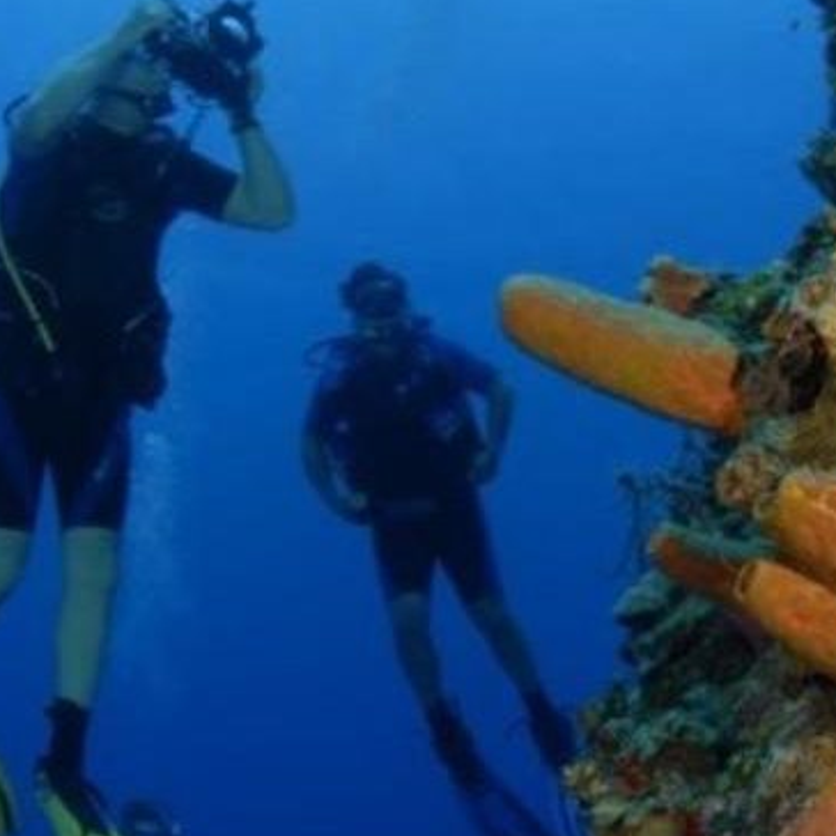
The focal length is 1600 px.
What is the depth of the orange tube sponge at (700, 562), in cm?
286.5
